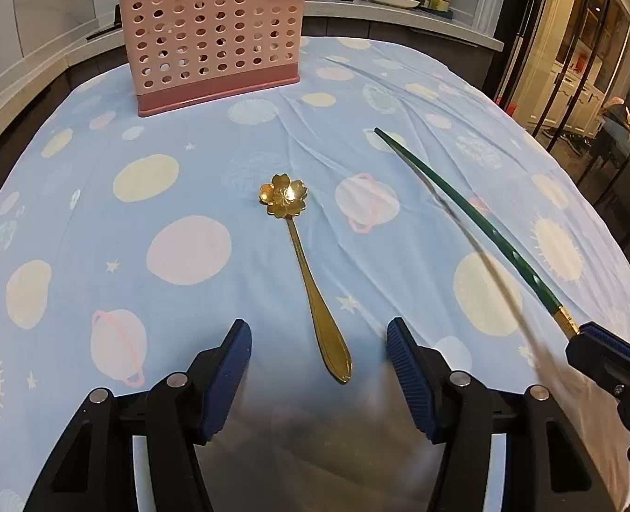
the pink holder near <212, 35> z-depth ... 19.5 cm.
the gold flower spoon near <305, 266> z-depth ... 14.5 cm.
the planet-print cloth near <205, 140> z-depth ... 20.2 cm.
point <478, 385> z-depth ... 6.9 cm.
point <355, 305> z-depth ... 13.6 cm.
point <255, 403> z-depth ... 10.6 cm.
